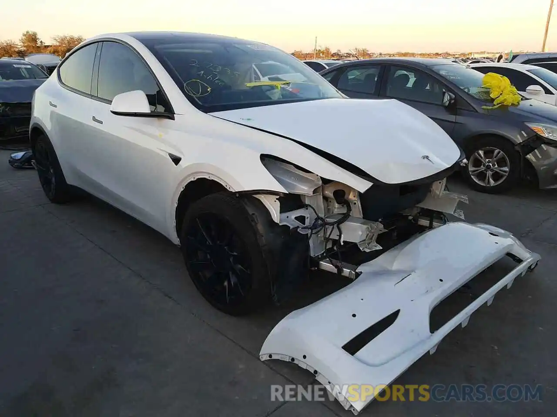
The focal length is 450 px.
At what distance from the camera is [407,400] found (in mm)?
2221

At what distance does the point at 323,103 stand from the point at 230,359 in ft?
6.00

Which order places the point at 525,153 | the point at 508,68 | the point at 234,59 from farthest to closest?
the point at 508,68
the point at 525,153
the point at 234,59

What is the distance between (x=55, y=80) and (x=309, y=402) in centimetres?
403

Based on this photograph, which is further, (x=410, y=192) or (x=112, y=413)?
(x=410, y=192)

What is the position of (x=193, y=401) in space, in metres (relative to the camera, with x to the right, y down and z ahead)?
(-0.42, 0.95, 2.21)

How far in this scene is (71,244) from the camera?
3.97 m

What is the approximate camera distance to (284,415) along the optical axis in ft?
7.00

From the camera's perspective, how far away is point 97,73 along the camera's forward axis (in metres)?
3.83

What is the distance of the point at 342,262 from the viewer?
8.60 ft

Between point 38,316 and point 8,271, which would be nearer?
point 38,316

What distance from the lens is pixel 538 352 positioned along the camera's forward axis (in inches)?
101

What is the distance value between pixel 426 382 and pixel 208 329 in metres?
1.28

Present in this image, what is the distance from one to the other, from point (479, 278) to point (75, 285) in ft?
9.68

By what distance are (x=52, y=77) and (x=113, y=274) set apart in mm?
2491

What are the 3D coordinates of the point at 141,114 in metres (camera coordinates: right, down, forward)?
(-0.91, -0.62, 2.97)

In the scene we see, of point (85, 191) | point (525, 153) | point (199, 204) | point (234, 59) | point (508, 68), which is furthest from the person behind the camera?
point (508, 68)

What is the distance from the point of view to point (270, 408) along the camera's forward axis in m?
2.18

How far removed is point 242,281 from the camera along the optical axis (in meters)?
2.60

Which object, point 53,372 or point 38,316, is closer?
point 53,372

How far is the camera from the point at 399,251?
2.72m

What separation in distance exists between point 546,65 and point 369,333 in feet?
33.5

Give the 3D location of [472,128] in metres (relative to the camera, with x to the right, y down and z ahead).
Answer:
(2.38, -0.98, 5.52)
